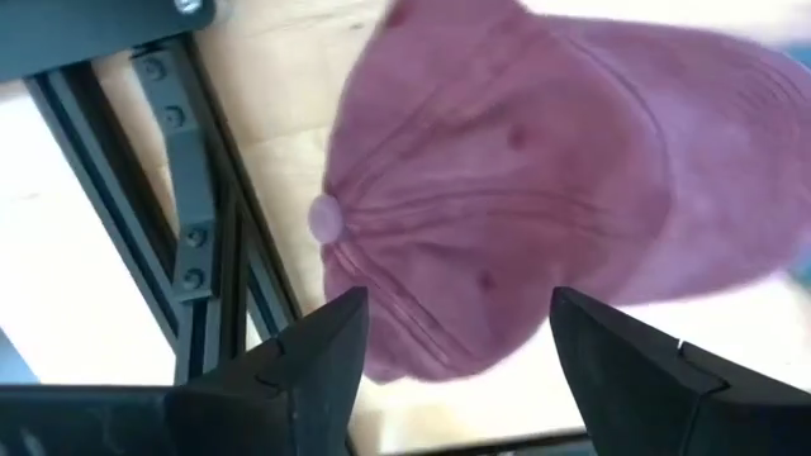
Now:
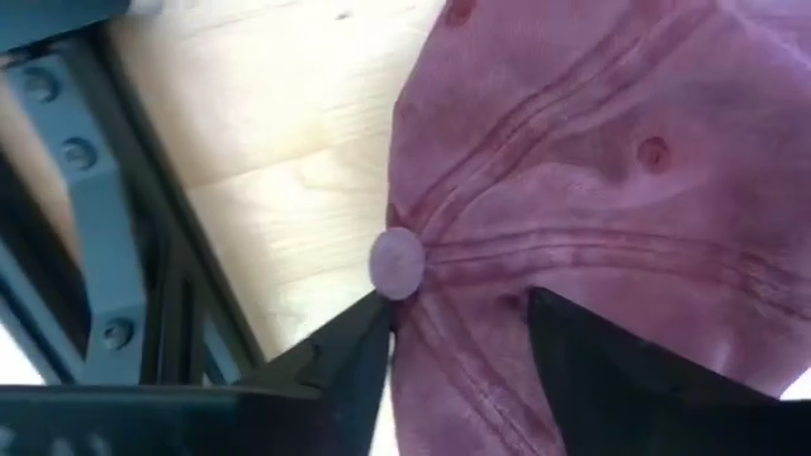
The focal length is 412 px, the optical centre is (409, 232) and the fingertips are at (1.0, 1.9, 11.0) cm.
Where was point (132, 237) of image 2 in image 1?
[207, 175]
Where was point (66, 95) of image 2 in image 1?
[169, 77]
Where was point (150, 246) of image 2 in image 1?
[217, 184]
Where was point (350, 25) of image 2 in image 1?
[359, 34]
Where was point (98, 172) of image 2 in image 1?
[185, 129]
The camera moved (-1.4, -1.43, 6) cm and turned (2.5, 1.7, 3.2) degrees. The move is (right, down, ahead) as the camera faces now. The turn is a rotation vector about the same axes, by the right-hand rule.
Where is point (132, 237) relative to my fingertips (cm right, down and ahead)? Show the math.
Match in image 1: (207, 175)
Lens distortion: small
Without the rotation = (207, 175) rotated by (-2.5, -1.7, -3.2) degrees = (190, 204)
Shift in x = 190 − 132 = 58 px
Pixels from centre = 190 − 409 = -219 px
Depth = (focal length × move right − pixels from centre × move ahead) / shift = (412 × (-1.4) − (-219) × 6) / 58 = (-576.8 − (-1314)) / 58 = 737.2 / 58 = 12.7 cm
Right of the camera = (x − centre x) × depth / focal length = (132 − 409) × 12.7 / 412 = -8.5 cm
Down from the camera = (y − centre y) × depth / focal length = (237 − 232) × 12.7 / 412 = 0.2 cm
From the fingertips = (right, down, depth) − fingertips = (-8.5, 0.2, 12.7) − (1.0, 1.9, 11.0) = (-9.5, -1.7, 1.7) cm
Between the fingers? no
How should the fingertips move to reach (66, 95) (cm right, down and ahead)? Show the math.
Match in image 1: (169, 77)
Lens distortion: small
Without the rotation = (169, 77) rotated by (-2.5, -1.7, -3.2) degrees = (148, 109)
Shift in x = 148 − 66 = 82 px
Pixels from centre = 148 − 409 = -261 px
Depth = (focal length × move right − pixels from centre × move ahead) / shift = (412 × (-1.4) − (-261) × 6) / 82 = (-576.8 − (-1566)) / 82 = 989.2 / 82 = 12.1 cm
Right of the camera = (x − centre x) × depth / focal length = (66 − 409) × 12.1 / 412 = -10.1 cm
Down from the camera = (y − centre y) × depth / focal length = (95 − 232) × 12.1 / 412 = -4.0 cm
From the fingertips = (right, down, depth) − fingertips = (-10.1, -4.0, 12.1) − (1.0, 1.9, 11.0) = (-11.1, -5.9, 1.1) cm
Between the fingers? no
